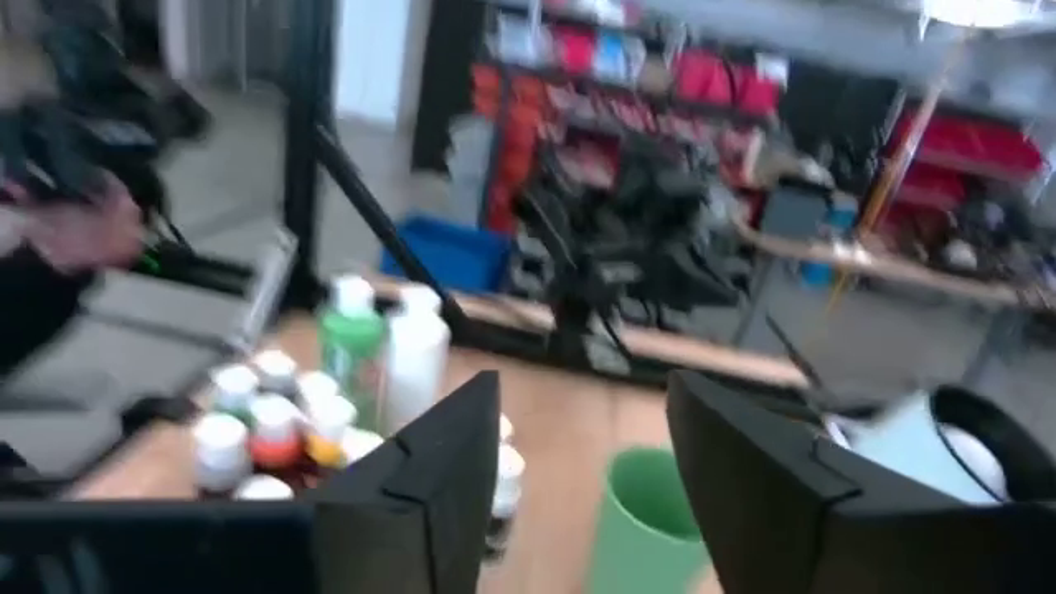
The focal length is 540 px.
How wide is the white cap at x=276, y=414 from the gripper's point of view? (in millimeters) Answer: around 31 mm
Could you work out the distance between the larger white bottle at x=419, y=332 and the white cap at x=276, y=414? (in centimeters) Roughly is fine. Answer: around 12 cm
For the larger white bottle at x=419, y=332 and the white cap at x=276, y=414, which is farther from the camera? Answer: the larger white bottle
